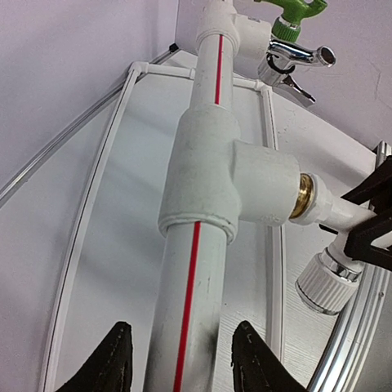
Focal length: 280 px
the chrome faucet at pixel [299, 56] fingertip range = 9.1 inches.
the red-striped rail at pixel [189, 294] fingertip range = 0.6 inches.
